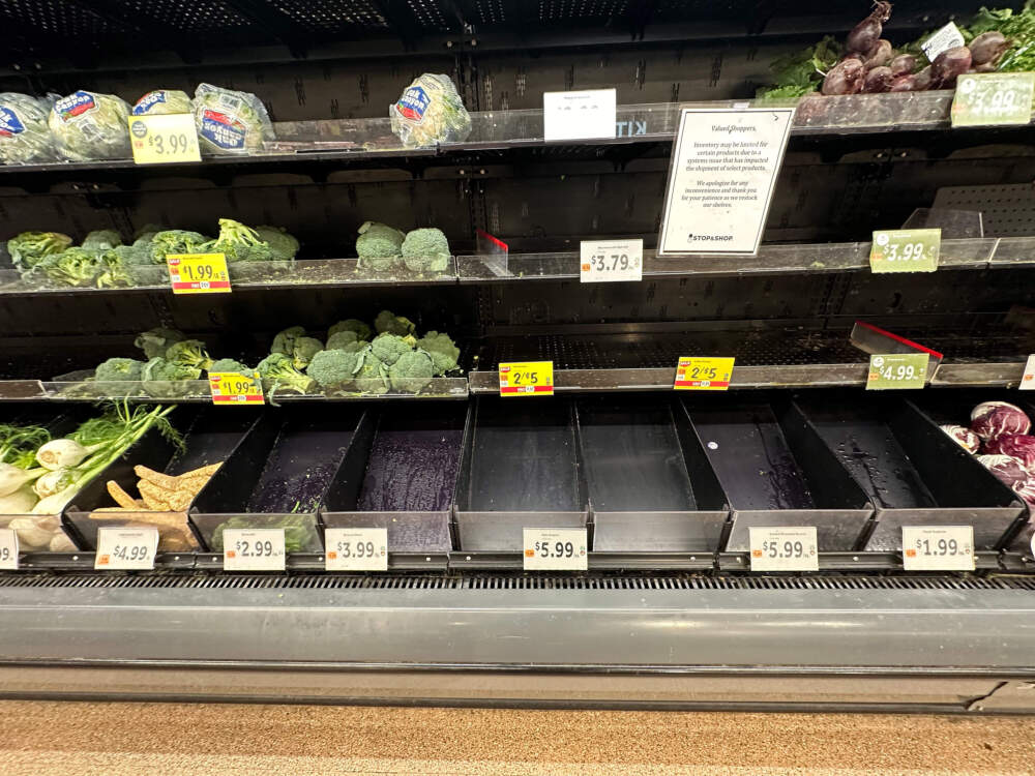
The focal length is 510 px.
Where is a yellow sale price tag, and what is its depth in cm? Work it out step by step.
Position in the image: (164, 139)
Endpoints: (129, 138), (197, 140)
Size in the image = √((197 − 129)² + (140 − 138)²) = 68 px
Physical size ≈ 12.4 cm
Depth = focal length × physical size / size in the image = 510 × 12.4 / 68 = 93.0 cm
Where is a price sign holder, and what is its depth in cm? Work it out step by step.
Position in the image: (905, 250)
Endpoints: (869, 255), (941, 245)
Size in the image = √((941 − 869)² + (255 − 245)²) = 73 px
Physical size ≈ 13.6 cm
Depth = focal length × physical size / size in the image = 510 × 13.6 / 73 = 95.0 cm
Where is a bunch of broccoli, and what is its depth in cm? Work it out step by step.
Position in the image: (402, 249)
Endpoints: (356, 245), (450, 255)
Size in the image = √((450 − 356)² + (255 − 245)²) = 95 px
Physical size ≈ 19.3 cm
Depth = focal length × physical size / size in the image = 510 × 19.3 / 95 = 103.6 cm
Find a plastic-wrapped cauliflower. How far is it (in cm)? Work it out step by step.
Position in the image: (430, 113)
Endpoints: (390, 117), (466, 109)
Size in the image = √((466 − 390)² + (117 − 109)²) = 76 px
Physical size ≈ 14.1 cm
Depth = focal length × physical size / size in the image = 510 × 14.1 / 76 = 94.6 cm
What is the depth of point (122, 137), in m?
0.987
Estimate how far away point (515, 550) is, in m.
1.066
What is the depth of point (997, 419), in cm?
118.7
